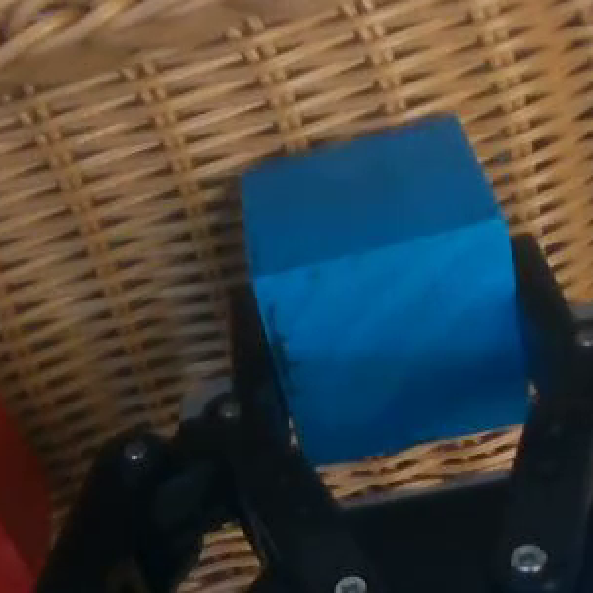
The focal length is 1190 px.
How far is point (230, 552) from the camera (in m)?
0.322
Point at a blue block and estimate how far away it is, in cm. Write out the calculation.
Position in the image: (379, 260)
Endpoints: (263, 320), (512, 262)
Span in pixels = √((512 - 263)² + (320 - 262)²) = 256 px
Physical span ≈ 4.3 cm
Distance = focal length · physical span / span in pixels = 1190 · 4.3 / 256 = 20.0 cm
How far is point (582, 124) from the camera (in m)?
0.270
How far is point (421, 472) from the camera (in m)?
0.318
